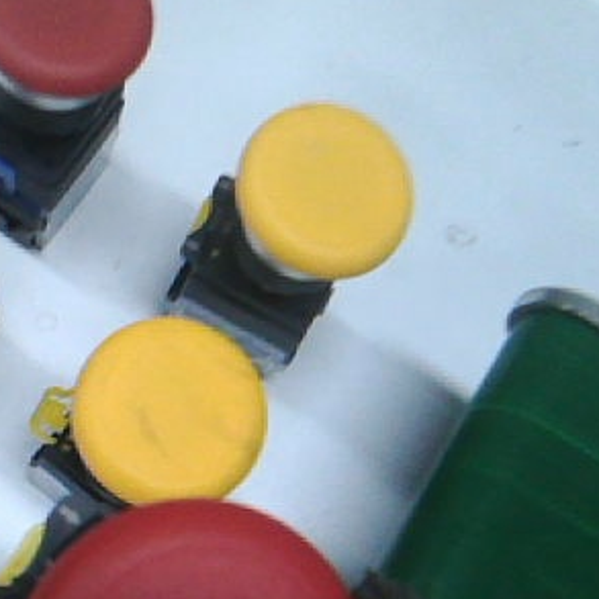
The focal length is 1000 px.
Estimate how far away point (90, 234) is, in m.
0.277
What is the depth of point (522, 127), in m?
0.316
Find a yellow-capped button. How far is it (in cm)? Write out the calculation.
Location: (170, 401)
Endpoints: (71, 416), (265, 402)
Size in pixels = sqrt((265 - 71)^2 + (416 - 402)^2) = 195 px
Real size: about 3.8 cm
Distance from the camera = focal length * real size / size in pixels = 1000 * 3.8 / 195 = 19.5 cm
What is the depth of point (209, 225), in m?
0.242
